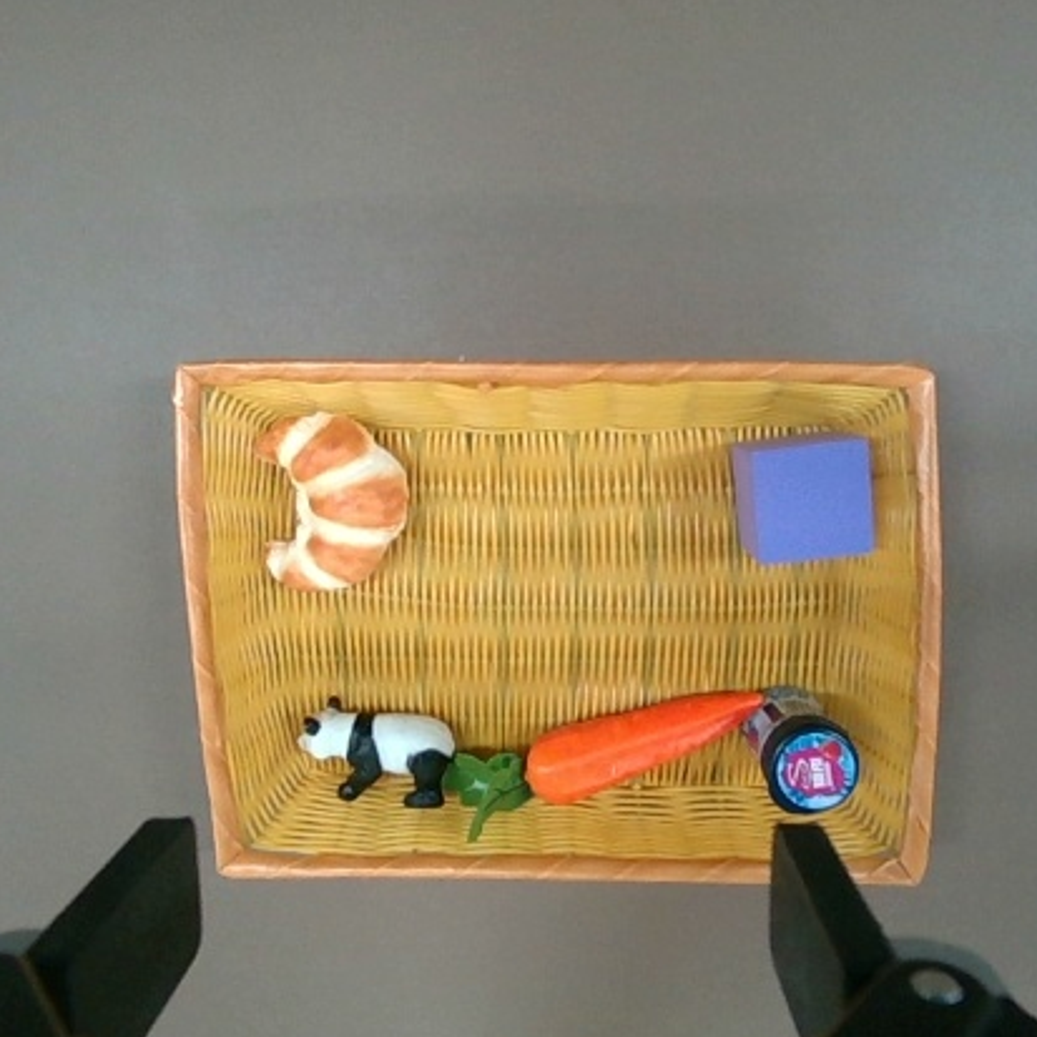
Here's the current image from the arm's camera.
1. I'm trying to figure out the layout here. Is the croissant on the left or the right of the basket seen at (x=568, y=576) in the photo?
left
2. Is the basket seen at (x=568, y=576) more than 100 mm wide? Yes or no?
yes
